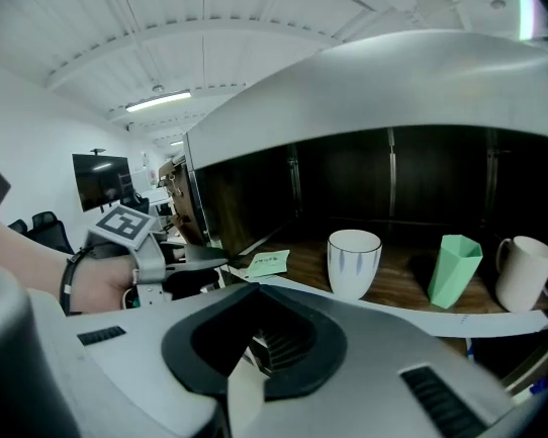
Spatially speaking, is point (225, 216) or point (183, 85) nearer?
point (225, 216)

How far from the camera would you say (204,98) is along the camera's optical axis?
2426 millimetres

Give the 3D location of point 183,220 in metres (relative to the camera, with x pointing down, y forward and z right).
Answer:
(0.005, 0.419, -0.274)

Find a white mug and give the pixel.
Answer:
[523, 272]

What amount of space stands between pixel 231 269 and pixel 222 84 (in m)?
3.51

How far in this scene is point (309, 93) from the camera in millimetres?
109

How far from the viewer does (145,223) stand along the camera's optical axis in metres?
0.16

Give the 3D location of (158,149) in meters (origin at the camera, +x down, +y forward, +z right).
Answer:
(-2.048, 3.554, -3.418)

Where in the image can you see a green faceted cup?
(456, 268)

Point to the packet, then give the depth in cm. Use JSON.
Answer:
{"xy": [266, 264], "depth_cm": 34.0}

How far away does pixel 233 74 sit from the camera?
203.8 cm

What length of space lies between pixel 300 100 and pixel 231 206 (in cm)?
29.0

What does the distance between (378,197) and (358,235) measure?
1.140 ft

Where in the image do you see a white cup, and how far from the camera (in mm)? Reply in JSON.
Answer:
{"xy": [353, 262], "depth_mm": 184}

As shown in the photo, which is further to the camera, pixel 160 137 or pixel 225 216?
pixel 160 137

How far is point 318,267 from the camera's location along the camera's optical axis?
311 millimetres

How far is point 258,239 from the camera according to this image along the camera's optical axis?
1.512ft

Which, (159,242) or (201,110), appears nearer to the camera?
(159,242)

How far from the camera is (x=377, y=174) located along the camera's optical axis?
450 mm

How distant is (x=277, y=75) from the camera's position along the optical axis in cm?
11.5

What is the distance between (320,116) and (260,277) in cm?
29.1
